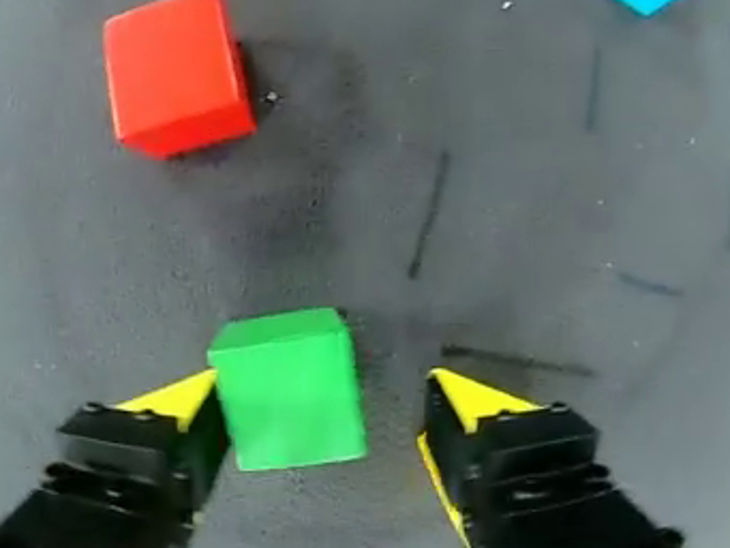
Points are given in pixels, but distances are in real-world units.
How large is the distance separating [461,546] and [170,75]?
0.166 metres

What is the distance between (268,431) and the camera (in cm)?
9.3

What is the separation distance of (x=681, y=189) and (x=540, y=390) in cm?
8.9

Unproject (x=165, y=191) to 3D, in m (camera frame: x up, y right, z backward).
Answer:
(0.022, -0.055, -0.114)

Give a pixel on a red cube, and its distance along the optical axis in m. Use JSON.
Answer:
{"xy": [176, 69], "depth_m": 0.082}

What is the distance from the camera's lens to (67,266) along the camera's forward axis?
0.113 metres

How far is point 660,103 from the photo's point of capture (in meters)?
0.130

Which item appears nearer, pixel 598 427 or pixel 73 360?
pixel 73 360

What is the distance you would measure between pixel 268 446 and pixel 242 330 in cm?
2.8

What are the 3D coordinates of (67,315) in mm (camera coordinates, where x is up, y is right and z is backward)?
(-15, -88, -114)

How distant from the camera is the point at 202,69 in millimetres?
83

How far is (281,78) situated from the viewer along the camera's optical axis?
0.115 m

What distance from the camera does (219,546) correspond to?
0.415 feet

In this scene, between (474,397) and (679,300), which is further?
(679,300)

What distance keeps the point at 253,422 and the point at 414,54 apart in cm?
10.5

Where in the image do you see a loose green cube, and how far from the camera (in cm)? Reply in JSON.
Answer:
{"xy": [290, 390], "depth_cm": 9.3}

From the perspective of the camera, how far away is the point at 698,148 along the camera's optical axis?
134 mm

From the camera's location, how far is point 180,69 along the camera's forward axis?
0.271 feet

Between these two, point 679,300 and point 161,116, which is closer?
point 161,116
